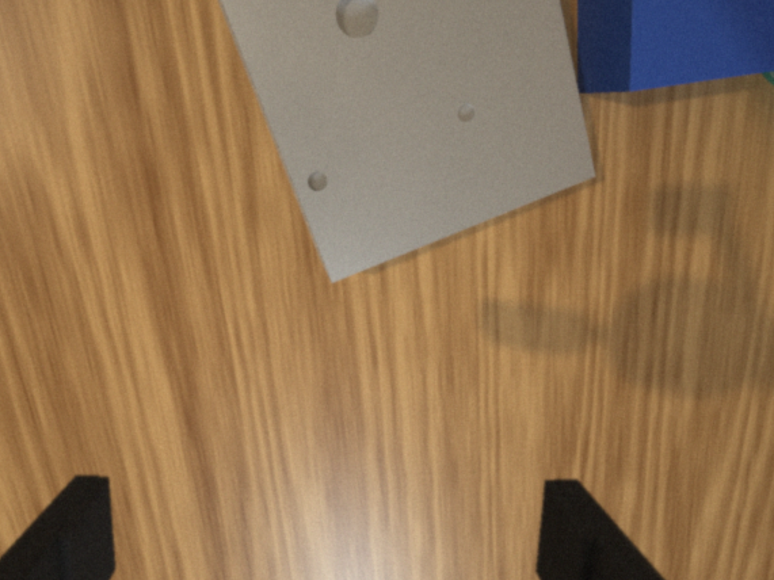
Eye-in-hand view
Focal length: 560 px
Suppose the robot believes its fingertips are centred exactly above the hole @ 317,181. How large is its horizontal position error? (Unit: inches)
2.1
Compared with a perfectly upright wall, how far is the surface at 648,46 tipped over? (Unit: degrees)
90
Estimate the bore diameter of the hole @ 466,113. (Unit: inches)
0.4
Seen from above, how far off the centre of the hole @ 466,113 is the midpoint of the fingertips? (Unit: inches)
5.7
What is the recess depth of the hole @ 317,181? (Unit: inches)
0.2
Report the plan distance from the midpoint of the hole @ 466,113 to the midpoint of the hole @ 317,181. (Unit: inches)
3.9
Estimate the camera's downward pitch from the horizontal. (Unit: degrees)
67
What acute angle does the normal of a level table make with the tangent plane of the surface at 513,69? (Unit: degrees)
90
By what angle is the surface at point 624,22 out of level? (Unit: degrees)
90
